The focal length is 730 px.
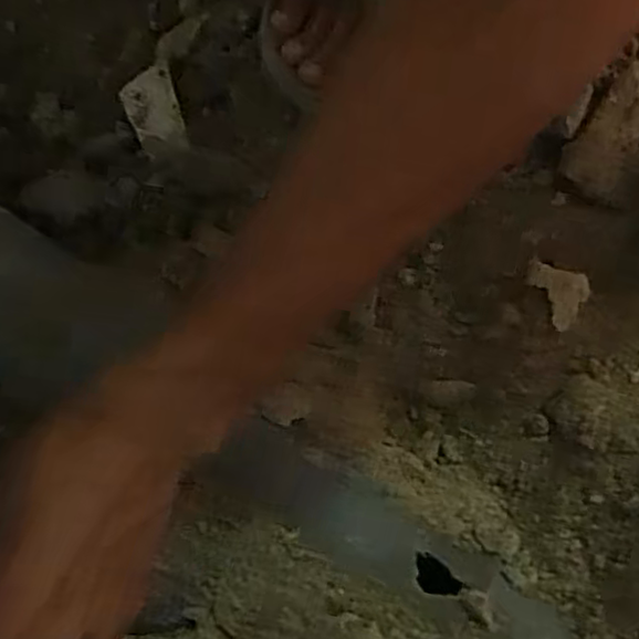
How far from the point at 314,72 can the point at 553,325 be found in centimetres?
21.7

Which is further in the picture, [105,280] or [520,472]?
[105,280]

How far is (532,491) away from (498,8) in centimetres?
23.4

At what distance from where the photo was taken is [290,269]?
0.955ft

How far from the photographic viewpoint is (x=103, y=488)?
289 millimetres

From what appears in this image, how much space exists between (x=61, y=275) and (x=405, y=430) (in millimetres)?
244

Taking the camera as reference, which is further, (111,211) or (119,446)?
(111,211)

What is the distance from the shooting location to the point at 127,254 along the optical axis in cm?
49.1

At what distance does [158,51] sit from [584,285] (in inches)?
13.60

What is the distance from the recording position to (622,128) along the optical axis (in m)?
0.381

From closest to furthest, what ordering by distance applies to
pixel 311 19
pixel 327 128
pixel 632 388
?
pixel 327 128, pixel 632 388, pixel 311 19

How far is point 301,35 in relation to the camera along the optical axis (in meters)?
0.470

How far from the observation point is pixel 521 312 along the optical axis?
0.390 meters

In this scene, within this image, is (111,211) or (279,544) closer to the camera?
(279,544)

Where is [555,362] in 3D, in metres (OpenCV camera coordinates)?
(0.127, 0.023, 0.379)

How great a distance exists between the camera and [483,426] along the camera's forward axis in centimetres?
39.1

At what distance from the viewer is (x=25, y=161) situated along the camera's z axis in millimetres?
579

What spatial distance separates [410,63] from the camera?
273 millimetres

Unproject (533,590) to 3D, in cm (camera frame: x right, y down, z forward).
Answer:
(10.8, 13.7, 34.8)

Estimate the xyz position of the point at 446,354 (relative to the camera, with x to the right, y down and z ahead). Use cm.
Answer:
(7.3, 2.0, 41.2)

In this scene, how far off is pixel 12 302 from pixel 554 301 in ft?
1.088

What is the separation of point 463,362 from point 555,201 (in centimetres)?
10.1

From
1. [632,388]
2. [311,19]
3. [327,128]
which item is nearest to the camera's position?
[327,128]
